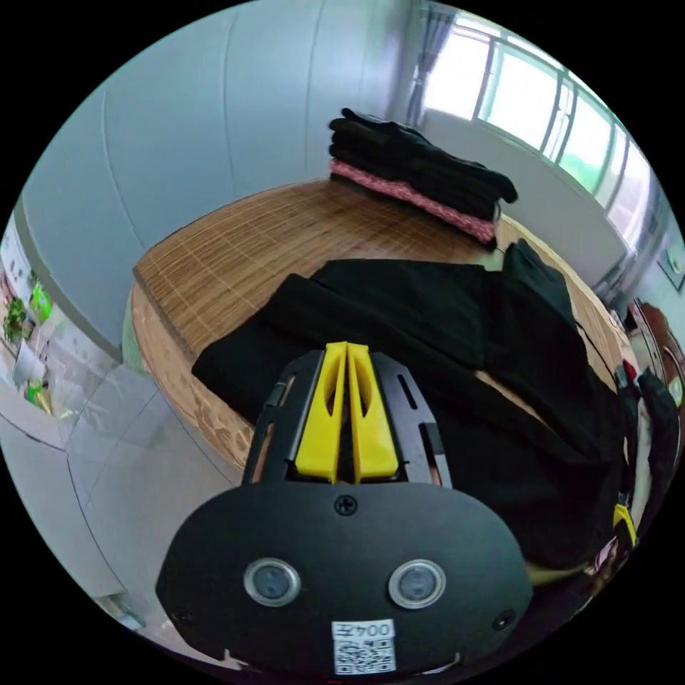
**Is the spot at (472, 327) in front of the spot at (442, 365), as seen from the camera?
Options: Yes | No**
No

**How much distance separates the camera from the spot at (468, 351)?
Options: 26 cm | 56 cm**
26 cm

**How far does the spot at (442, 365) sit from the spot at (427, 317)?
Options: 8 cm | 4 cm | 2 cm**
8 cm

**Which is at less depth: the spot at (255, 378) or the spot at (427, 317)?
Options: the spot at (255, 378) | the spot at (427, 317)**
the spot at (255, 378)

